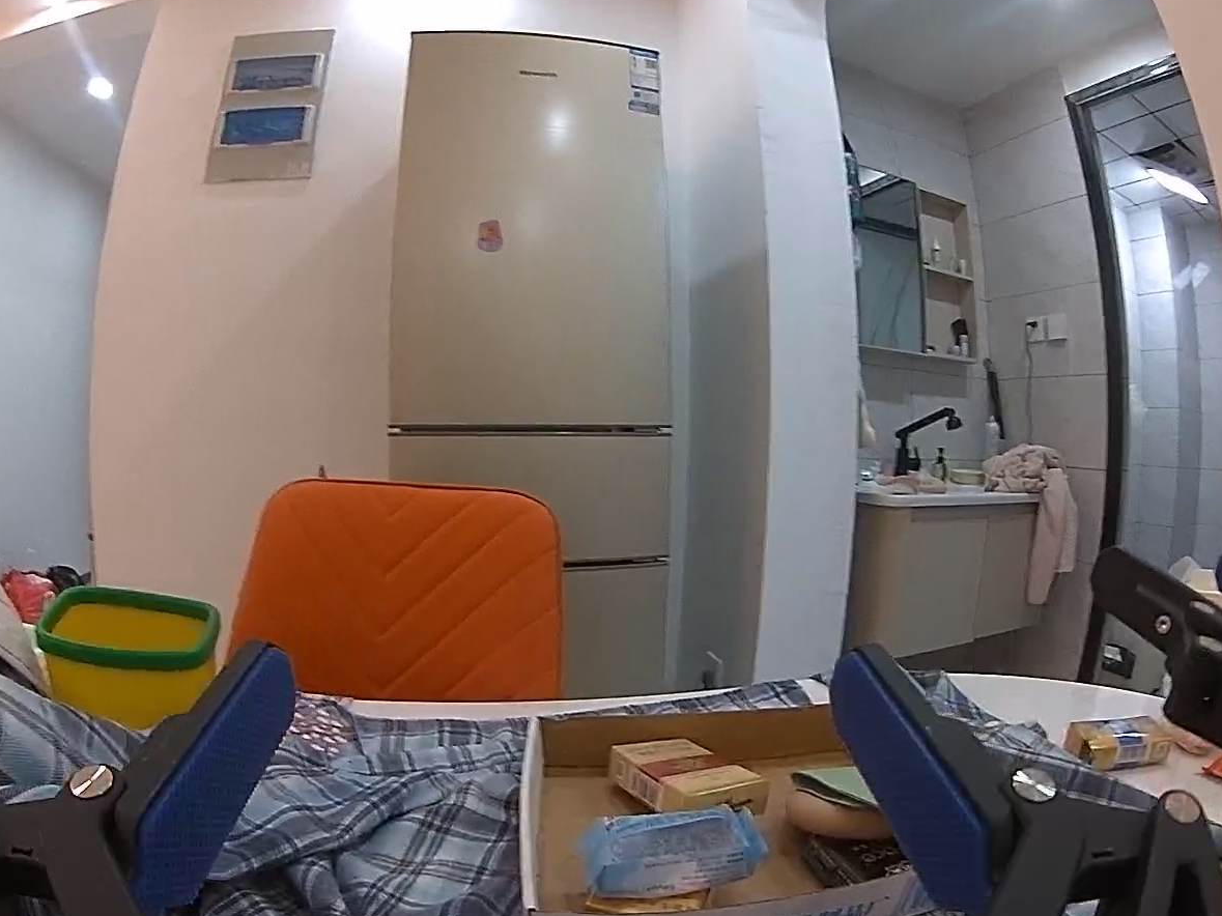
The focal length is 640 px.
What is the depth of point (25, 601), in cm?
193.2
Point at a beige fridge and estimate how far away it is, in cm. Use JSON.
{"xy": [531, 350], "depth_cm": 112.7}
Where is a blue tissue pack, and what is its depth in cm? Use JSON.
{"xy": [671, 848], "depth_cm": 24.6}
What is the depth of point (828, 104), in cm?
129.3
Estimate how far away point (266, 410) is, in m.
1.52
